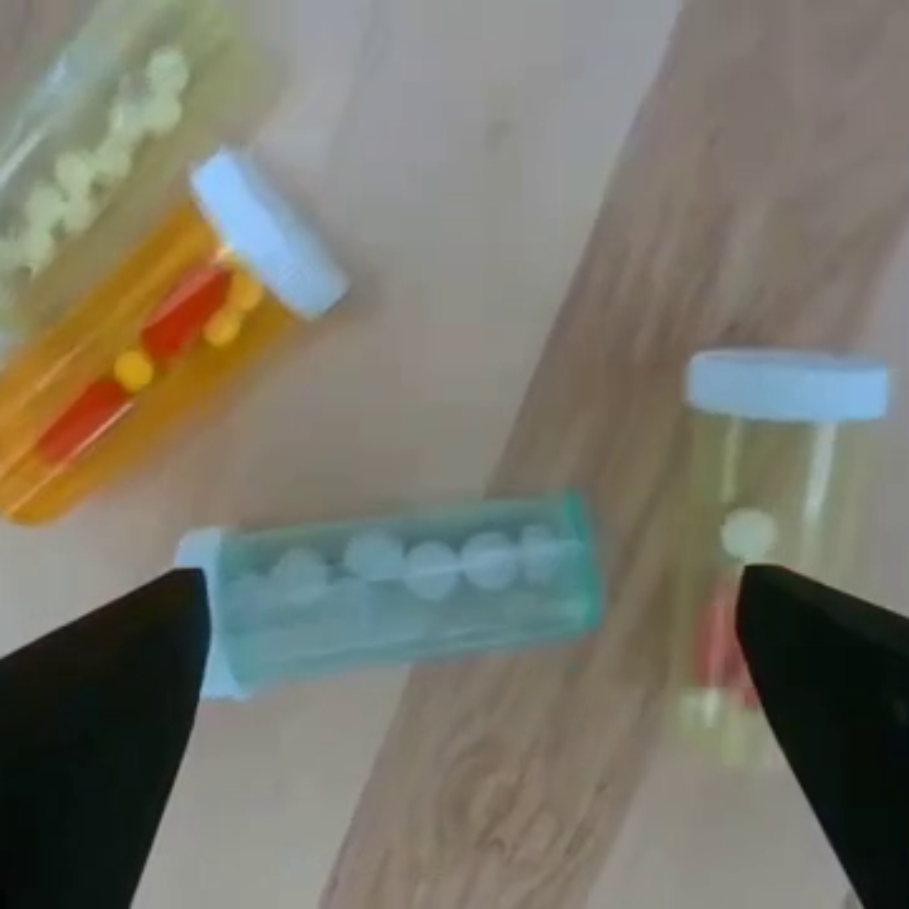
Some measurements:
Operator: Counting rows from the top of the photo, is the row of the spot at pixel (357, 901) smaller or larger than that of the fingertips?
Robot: Larger.
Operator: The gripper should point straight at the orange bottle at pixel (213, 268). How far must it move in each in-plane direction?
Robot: 40 mm to the left, 41 mm up.
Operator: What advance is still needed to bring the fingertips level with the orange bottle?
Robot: 31 mm.
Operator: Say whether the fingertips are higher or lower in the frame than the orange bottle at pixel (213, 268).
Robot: Lower.
